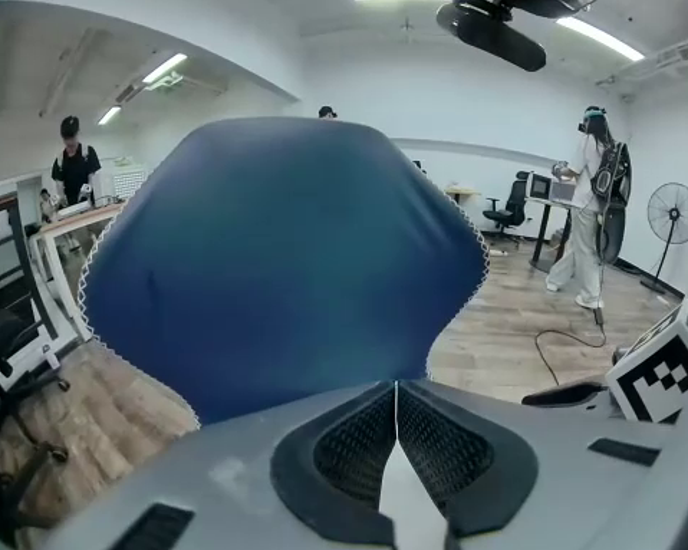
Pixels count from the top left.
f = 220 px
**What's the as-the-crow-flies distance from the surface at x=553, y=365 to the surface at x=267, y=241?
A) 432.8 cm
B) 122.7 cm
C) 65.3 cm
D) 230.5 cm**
B)

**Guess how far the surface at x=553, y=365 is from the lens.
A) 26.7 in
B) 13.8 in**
A)

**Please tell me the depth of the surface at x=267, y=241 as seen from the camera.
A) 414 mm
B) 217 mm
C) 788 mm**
B)

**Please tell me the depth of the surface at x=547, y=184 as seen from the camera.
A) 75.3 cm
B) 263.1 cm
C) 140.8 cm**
C)

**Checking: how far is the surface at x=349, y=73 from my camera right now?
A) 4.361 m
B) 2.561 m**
B)

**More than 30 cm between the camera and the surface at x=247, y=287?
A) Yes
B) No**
B)

